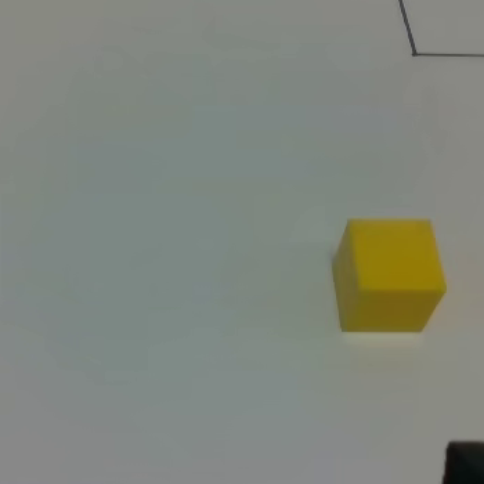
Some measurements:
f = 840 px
### Check whether the width of the yellow cube is under 2 cm.
no

### Find the distance between the drawn rectangle and the camera. (in centimetres)
51.3 cm

### Say the depth of the yellow cube. (in centimetres)
36.8 cm

